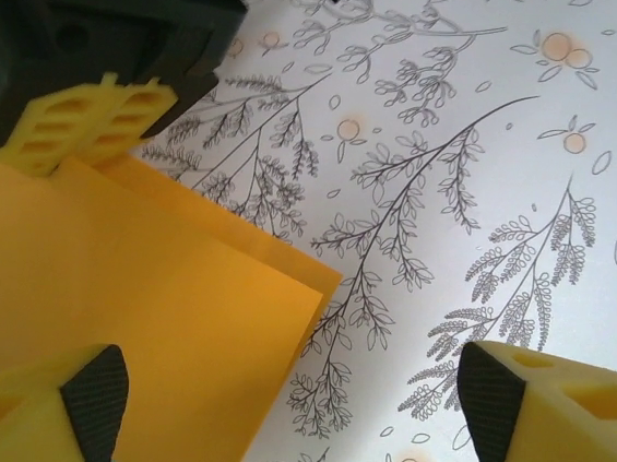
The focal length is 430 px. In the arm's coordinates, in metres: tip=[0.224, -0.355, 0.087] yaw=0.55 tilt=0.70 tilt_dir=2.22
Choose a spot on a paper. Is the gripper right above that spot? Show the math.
Paper: at (128, 272)
Where the gripper would land: (306, 341)
Offset right in the image: about -0.058 m
Offset up in the image: about 0.025 m
Image right, in the arm's axes = (cos(yaw), sin(yaw)) = (cos(0.55), sin(0.55)) = (0.853, 0.523)
Image up, in the arm's axes = (-sin(yaw), cos(yaw)) = (-0.523, 0.853)
Move = offset right * image right + offset up * image up = -0.058 * (0.853, 0.523) + 0.025 * (-0.523, 0.853) = (-0.063, -0.009) m
Goal = tip + move = (0.224, -0.355) + (-0.063, -0.009) = (0.161, -0.364) m
Distance to move = sqrt((-0.063)^2 + (-0.009)^2) = 0.064 m
Lined up (within 0.02 m)? 0.064 >= 0.02, so no
